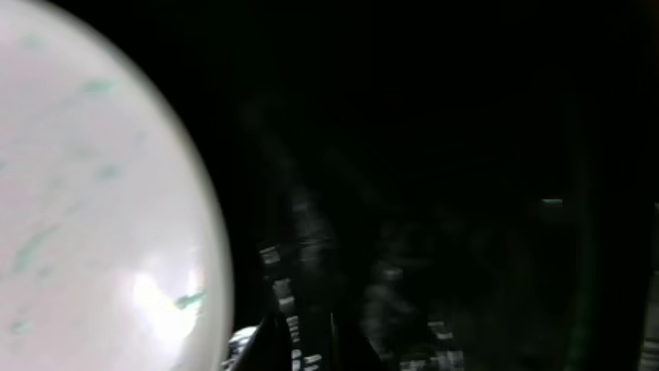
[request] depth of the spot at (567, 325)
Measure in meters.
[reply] 0.166 meters
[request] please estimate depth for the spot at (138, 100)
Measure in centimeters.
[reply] 15.7 centimeters
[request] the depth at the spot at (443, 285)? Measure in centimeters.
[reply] 16.6 centimeters
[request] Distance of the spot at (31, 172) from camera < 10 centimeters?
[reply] nope
